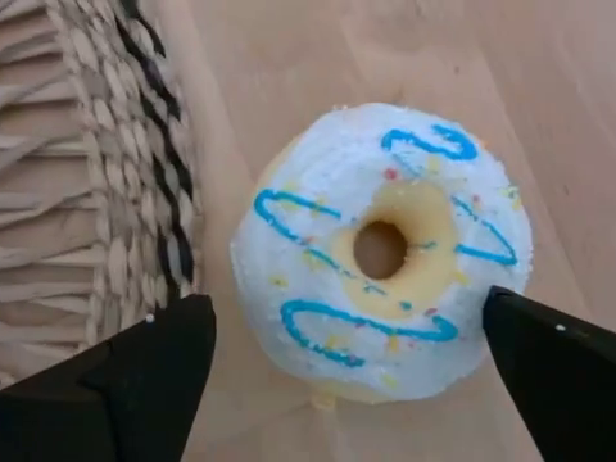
Right now, the white-iced donut at (376, 338) is 14 mm from the gripper tips.
